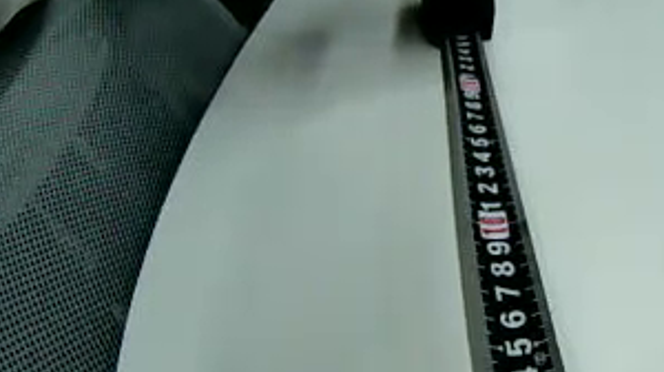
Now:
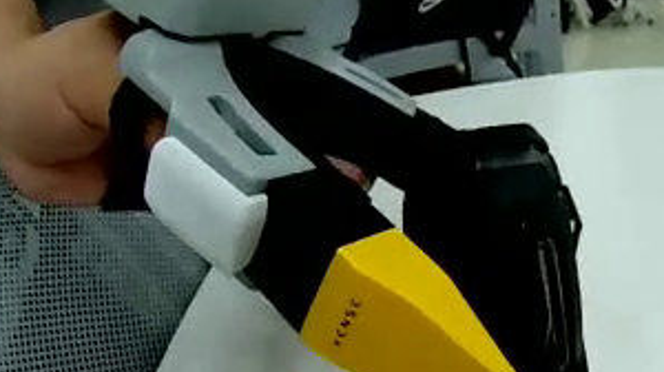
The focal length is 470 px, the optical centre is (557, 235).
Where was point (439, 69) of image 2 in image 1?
out of view
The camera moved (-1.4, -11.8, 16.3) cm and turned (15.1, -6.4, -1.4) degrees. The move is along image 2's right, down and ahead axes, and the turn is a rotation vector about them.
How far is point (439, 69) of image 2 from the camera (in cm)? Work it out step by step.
Match in image 1: out of view, so can't triangulate
Depth by eye ≈ 101.7 cm
